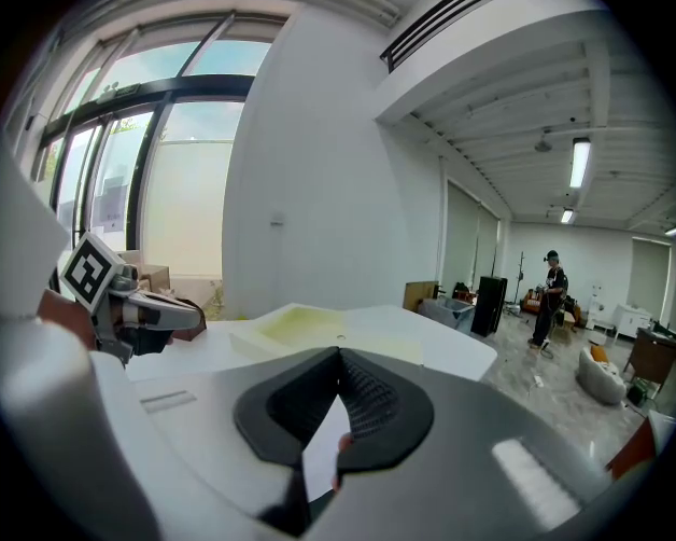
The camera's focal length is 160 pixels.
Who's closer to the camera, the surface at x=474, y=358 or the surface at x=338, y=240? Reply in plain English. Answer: I'd say the surface at x=474, y=358.
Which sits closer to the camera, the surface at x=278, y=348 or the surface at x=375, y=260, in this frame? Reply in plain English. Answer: The surface at x=278, y=348 sits closer.
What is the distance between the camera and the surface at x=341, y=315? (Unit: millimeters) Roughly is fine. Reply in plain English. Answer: Its depth is about 613 mm.
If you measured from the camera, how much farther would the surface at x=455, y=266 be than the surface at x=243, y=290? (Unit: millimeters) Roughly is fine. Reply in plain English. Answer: 1406 mm farther.
